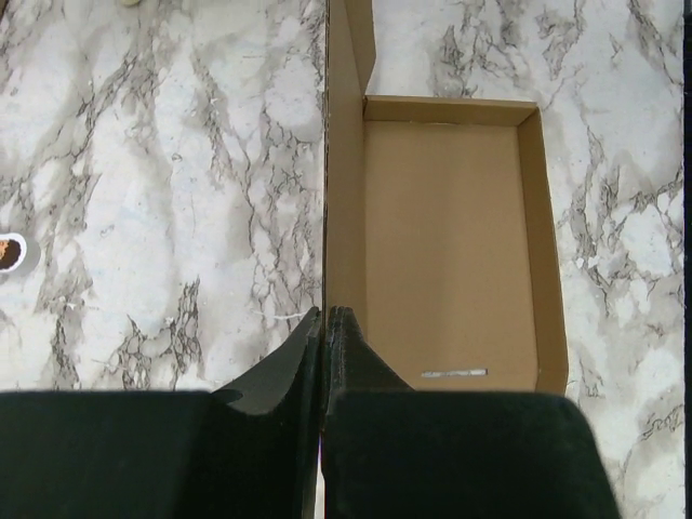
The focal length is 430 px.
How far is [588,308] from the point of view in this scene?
1.066 ft

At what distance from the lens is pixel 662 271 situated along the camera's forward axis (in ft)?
1.09

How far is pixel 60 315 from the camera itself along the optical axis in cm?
31.6

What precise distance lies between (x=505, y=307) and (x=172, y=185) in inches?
10.91

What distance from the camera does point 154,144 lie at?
345 mm

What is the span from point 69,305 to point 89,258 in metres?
0.04

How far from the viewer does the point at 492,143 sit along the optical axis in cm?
33.9

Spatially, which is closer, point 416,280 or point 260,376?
point 260,376

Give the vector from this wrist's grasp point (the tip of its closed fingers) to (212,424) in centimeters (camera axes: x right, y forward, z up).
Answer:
(-0.4, -11.5, 0.6)

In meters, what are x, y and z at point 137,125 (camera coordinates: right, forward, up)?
(-0.176, 0.348, 0.115)

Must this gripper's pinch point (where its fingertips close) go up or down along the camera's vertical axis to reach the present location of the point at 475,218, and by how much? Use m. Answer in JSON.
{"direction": "up", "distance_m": 0.054}

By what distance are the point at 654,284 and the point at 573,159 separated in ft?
0.39

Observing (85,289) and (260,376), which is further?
(85,289)

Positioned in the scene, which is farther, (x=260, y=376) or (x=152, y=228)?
(x=152, y=228)

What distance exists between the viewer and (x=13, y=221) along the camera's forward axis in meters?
0.33

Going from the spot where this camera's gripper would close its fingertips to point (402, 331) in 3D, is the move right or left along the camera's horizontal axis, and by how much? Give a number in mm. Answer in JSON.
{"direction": "right", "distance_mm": 46}

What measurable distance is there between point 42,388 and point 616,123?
0.50 m

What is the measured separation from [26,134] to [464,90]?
366 mm

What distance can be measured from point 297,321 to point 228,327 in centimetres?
5.2

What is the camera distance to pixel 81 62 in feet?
1.18

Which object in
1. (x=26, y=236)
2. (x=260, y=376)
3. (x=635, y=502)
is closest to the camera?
(x=260, y=376)

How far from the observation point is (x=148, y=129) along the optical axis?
1.140 ft

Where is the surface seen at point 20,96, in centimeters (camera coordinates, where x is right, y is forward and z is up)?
(-27.6, 35.1, 14.1)

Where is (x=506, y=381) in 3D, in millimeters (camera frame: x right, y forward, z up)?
(115, 310, -85)

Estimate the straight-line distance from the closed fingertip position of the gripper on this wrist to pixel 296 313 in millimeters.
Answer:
175

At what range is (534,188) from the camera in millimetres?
326

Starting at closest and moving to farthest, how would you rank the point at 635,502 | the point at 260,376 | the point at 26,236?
1. the point at 260,376
2. the point at 635,502
3. the point at 26,236
